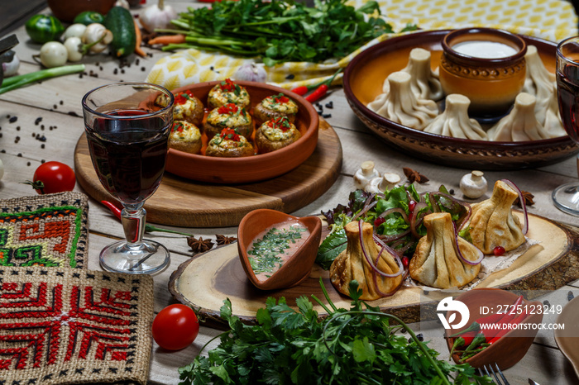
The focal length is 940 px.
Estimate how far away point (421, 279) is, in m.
0.818
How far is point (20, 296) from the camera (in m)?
0.768
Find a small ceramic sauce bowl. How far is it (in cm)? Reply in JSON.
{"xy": [507, 341], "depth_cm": 72.6}
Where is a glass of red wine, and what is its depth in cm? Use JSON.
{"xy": [130, 163], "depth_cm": 80.8}
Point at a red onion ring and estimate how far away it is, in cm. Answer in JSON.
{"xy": [522, 204], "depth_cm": 85.9}
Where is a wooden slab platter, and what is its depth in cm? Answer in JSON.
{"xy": [228, 197], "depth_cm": 95.8}
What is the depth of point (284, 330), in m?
0.703
